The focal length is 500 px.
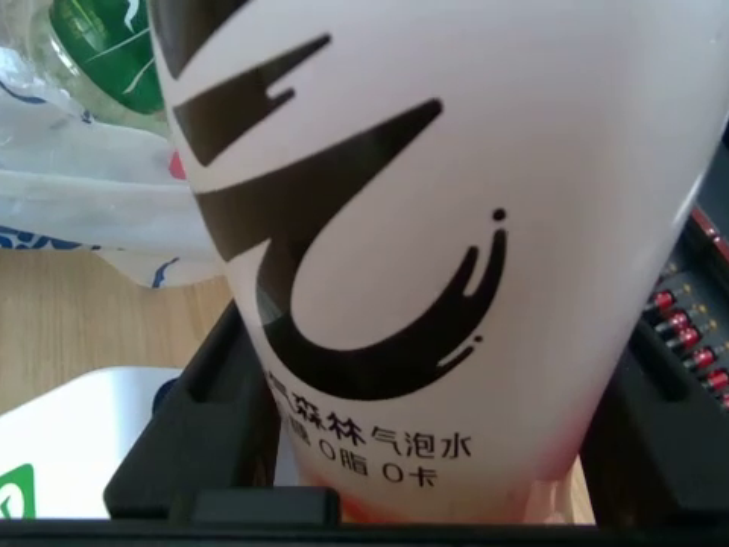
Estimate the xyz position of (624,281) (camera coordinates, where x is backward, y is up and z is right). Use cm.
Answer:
(-6.0, -0.1, 3.2)

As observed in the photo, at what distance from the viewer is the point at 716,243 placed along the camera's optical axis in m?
1.985

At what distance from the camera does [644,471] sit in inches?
2.73

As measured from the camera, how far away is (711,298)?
198.0 centimetres

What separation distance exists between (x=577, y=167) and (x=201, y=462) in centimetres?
6.2

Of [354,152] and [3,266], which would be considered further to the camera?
[3,266]

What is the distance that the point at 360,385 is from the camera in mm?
68

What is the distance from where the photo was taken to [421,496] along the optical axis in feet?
0.258

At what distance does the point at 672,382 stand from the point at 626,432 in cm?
1.4

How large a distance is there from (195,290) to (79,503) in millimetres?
157

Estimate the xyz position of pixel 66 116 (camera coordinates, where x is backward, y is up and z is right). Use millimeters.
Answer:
(-142, 44, -84)

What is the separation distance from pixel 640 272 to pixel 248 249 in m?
0.049

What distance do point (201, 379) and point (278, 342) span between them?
0.080 ft

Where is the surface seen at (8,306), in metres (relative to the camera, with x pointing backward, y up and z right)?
(-0.173, -0.011, -0.122)

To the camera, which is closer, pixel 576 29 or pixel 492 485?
pixel 576 29

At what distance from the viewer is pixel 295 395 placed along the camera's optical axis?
0.076m

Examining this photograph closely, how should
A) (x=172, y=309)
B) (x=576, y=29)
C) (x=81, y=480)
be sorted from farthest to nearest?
(x=172, y=309) → (x=81, y=480) → (x=576, y=29)

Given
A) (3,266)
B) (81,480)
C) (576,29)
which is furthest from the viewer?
(3,266)

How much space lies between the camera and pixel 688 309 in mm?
1976

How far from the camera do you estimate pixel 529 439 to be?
73mm

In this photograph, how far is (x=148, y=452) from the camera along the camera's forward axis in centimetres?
7.3

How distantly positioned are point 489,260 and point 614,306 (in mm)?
20

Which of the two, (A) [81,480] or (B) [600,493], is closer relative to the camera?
(B) [600,493]
